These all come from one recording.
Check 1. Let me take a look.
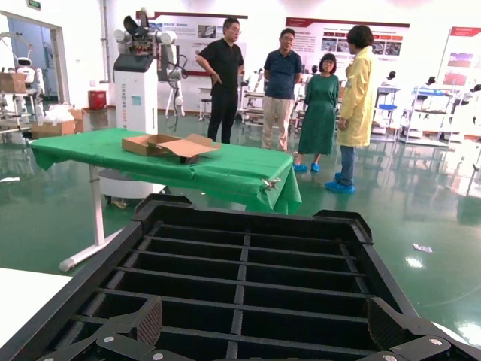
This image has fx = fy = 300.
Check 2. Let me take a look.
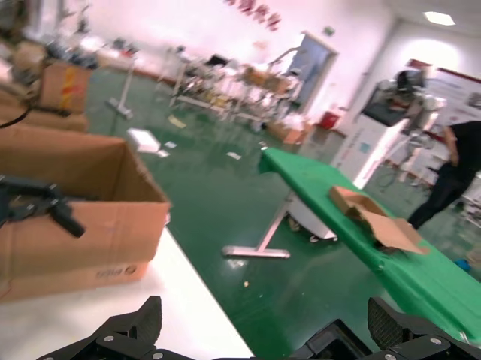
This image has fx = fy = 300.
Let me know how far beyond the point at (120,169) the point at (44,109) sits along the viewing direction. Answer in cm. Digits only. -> 106.2
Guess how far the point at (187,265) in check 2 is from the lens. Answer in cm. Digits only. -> 61.5
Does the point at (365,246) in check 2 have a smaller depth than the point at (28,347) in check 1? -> No
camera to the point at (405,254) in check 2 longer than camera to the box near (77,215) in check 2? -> Yes
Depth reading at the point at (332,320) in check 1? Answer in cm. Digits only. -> 29.0
